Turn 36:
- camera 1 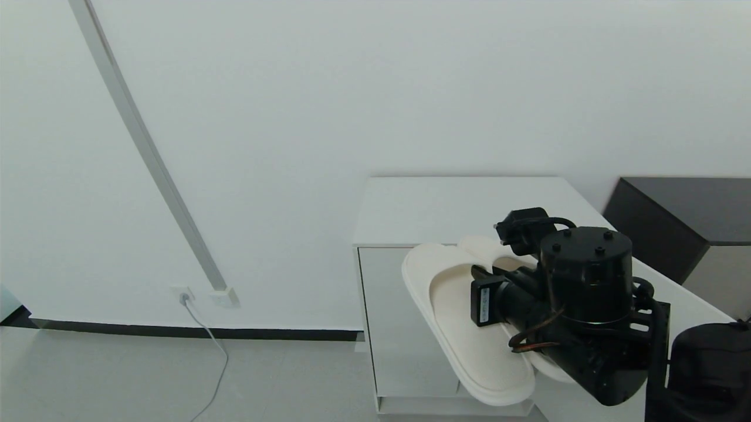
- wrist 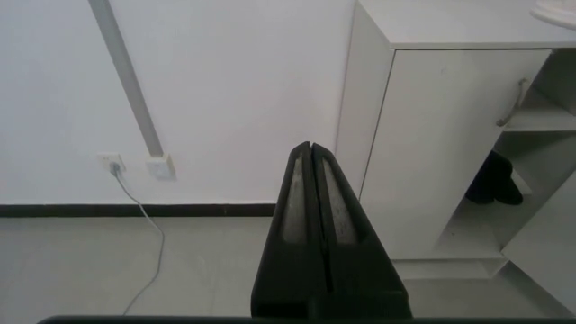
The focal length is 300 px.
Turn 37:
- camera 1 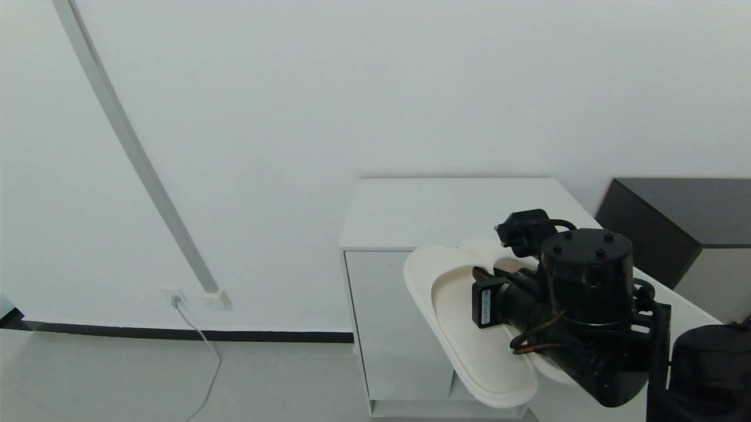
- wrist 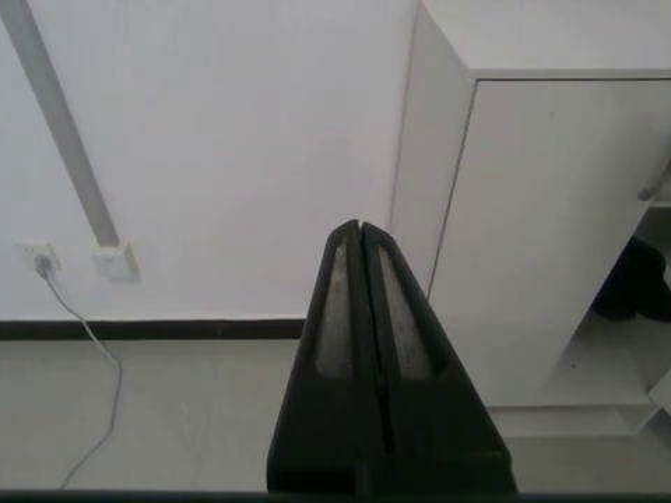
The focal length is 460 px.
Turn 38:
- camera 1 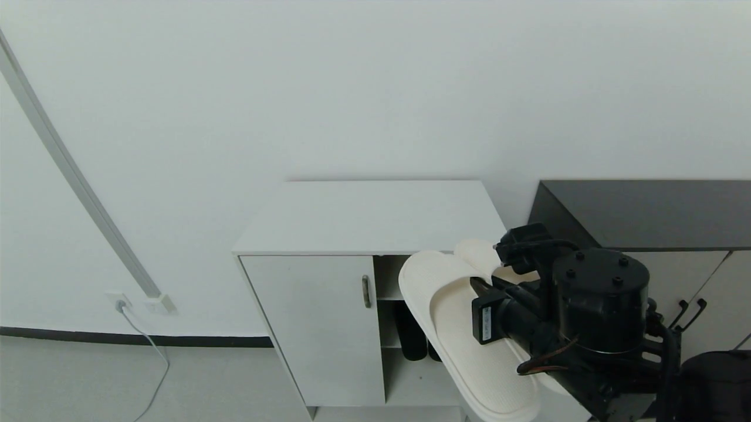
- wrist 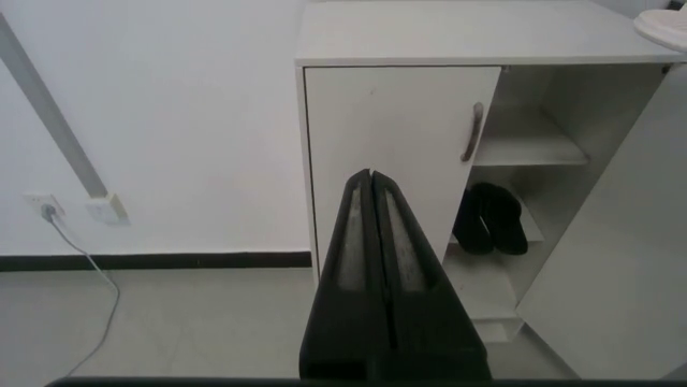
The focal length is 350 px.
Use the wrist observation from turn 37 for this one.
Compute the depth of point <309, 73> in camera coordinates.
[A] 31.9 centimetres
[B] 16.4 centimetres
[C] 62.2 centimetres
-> [C] 62.2 centimetres
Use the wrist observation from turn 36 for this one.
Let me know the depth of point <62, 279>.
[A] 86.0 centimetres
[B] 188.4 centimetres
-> [A] 86.0 centimetres
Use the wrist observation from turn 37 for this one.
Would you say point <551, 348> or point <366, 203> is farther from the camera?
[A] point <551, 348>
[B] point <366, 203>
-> [B] point <366, 203>
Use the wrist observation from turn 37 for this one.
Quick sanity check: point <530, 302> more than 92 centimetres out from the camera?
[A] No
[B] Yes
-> [A] No
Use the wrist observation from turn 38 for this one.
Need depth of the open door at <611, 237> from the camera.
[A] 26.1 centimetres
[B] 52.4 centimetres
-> [B] 52.4 centimetres
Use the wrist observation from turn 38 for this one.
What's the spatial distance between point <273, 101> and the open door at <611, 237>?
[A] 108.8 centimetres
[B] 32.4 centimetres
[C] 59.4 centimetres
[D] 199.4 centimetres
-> [C] 59.4 centimetres
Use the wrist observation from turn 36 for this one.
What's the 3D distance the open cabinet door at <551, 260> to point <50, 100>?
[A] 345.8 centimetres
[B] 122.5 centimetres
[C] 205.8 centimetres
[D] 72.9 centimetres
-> [B] 122.5 centimetres
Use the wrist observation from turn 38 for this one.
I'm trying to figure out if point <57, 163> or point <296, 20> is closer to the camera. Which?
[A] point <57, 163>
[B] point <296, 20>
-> [B] point <296, 20>
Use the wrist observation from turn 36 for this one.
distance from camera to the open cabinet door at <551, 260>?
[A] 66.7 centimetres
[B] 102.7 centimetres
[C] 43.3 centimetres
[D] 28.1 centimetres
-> [A] 66.7 centimetres
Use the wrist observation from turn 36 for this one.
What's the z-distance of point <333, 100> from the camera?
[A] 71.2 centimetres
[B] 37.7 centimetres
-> [A] 71.2 centimetres
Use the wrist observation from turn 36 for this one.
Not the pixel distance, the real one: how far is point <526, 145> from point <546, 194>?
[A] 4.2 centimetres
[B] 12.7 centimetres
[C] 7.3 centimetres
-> [B] 12.7 centimetres
